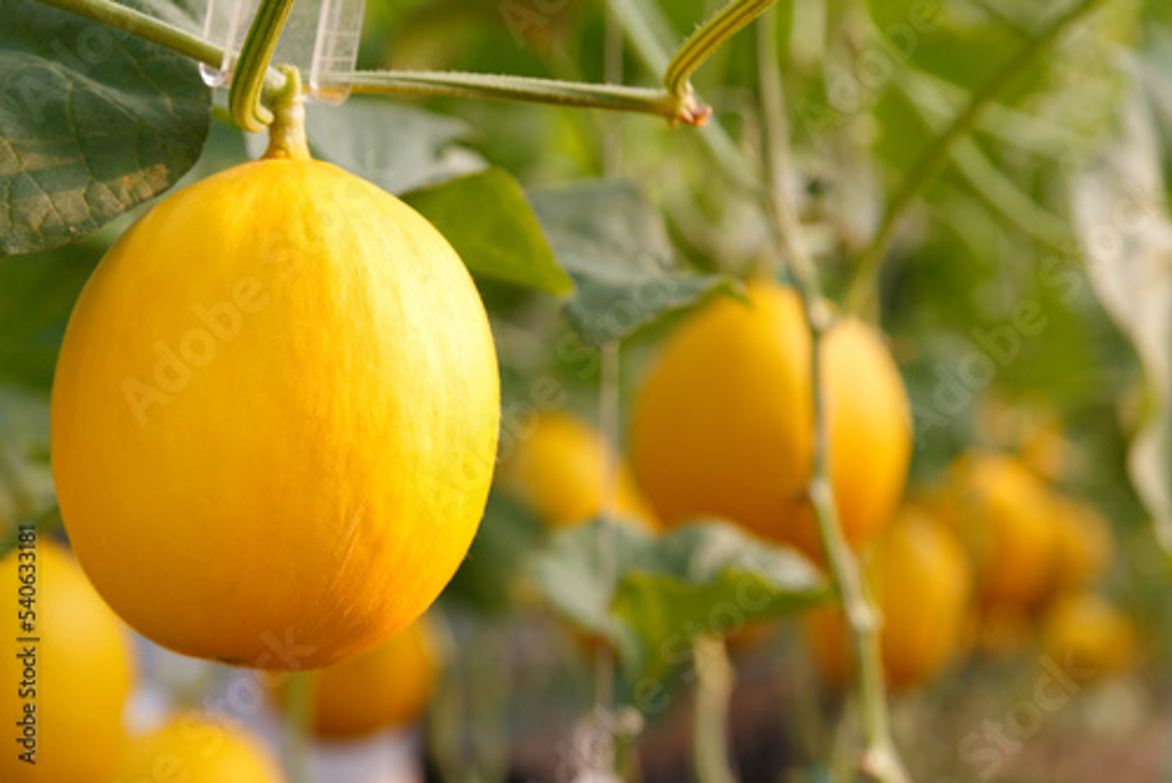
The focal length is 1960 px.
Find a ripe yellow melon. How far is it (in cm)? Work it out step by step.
Position in the image: (277, 418)
Edge pixels: (240, 662), (310, 160)
Apparent size = √((310 − 240)² + (662 − 160)²) = 507 px
Real size ≈ 15.7 cm
Depth = focal length × real size ÷ apparent size = 1960 × 15.7 ÷ 507 = 60.7 cm
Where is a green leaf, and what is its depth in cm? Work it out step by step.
Position in the image: (671, 587)
Edge pixels: (542, 589), (823, 584)
Apparent size = √((823 − 542)² + (589 − 584)²) = 281 px
Real size ≈ 16.0 cm
Depth = focal length × real size ÷ apparent size = 1960 × 16.0 ÷ 281 = 111.6 cm
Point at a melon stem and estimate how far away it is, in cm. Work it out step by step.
Position in the image: (289, 120)
Edge pixels: (287, 158), (291, 66)
Apparent size = √((291 − 287)² + (158 − 66)²) = 92 px
Real size ≈ 3.1 cm
Depth = focal length × real size ÷ apparent size = 1960 × 3.1 ÷ 92 = 66.0 cm
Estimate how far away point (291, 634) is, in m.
0.628
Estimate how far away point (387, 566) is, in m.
0.620
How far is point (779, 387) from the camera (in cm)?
109.2
